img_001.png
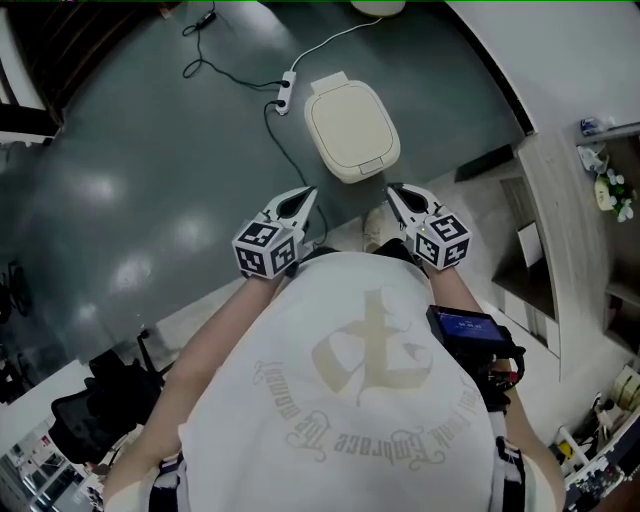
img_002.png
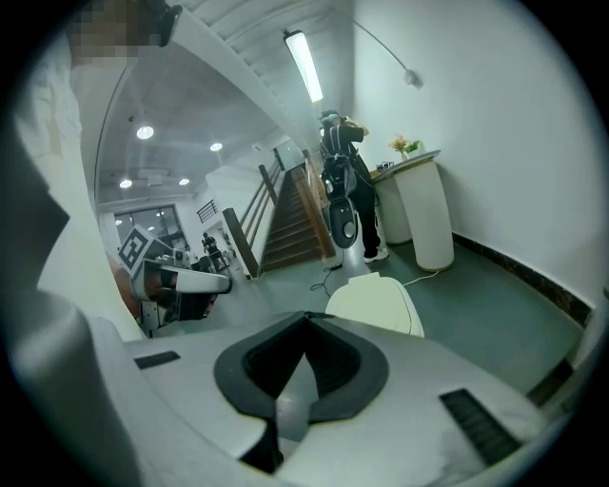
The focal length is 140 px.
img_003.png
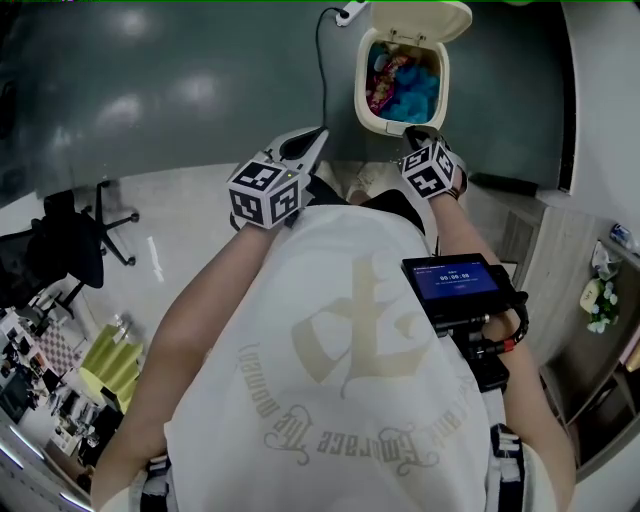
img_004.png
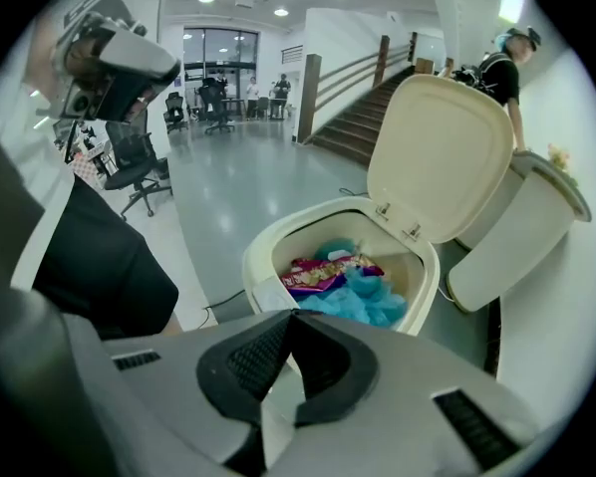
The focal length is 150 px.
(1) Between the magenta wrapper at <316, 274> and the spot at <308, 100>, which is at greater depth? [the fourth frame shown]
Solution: spot at <308, 100>
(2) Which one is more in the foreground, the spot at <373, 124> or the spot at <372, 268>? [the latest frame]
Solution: spot at <372, 268>
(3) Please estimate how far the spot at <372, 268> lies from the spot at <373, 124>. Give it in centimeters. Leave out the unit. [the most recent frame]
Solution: 261
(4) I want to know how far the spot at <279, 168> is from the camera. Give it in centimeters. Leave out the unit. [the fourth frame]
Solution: 142
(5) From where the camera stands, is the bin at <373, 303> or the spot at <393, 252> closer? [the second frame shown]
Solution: bin at <373, 303>
